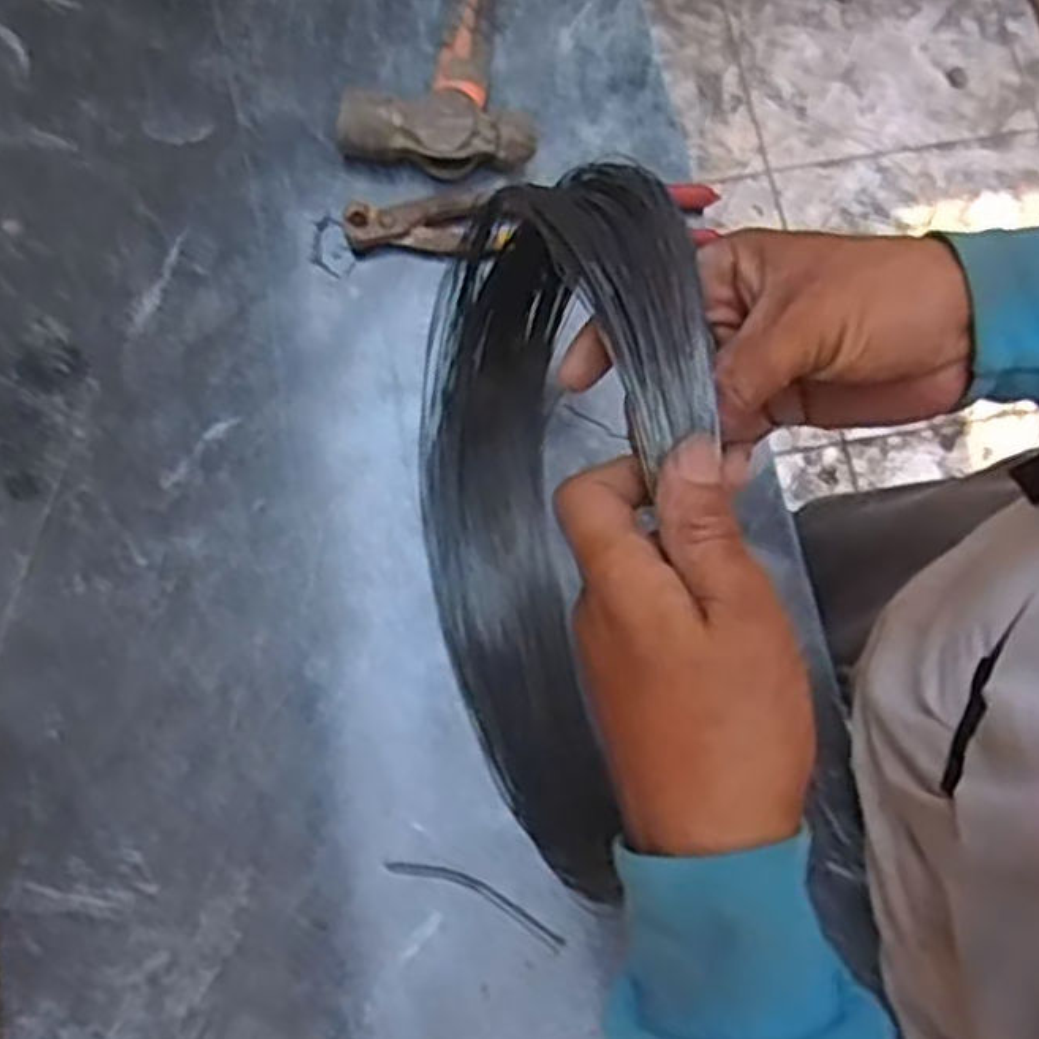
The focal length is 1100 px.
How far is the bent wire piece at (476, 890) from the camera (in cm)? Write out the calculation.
Edge pixels: (387, 861), (566, 944)
True size ≈ 10.2 cm
Apparent size = √((566 − 387)² + (944 − 861)²) = 197 px
Distance = focal length × true size / apparent size = 1100 × 10.2 / 197 = 57.0 cm
